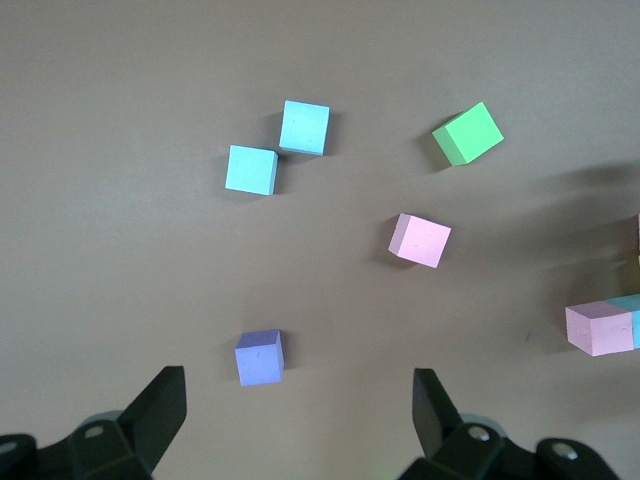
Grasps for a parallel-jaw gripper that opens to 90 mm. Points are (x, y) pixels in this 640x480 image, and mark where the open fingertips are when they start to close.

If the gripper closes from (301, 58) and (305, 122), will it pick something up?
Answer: No

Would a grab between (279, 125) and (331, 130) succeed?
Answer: Yes

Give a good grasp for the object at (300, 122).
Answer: [[277, 125], [332, 135]]

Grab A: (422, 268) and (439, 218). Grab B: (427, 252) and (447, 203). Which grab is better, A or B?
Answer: A

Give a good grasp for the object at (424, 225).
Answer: [[410, 261], [427, 217]]

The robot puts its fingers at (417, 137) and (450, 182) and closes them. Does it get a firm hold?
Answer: No

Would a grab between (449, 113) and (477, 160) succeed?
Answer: Yes

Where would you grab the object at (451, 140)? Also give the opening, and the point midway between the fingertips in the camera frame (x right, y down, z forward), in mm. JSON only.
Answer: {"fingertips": [[450, 112], [478, 159]], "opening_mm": 78, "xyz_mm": [202, -155, 552]}

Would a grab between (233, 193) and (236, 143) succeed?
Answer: Yes

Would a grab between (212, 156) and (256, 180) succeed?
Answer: No

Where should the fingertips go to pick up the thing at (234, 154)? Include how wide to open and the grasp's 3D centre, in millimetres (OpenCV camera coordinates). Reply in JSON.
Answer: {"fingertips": [[225, 166], [281, 175]], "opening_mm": 81, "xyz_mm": [-99, -104, 554]}

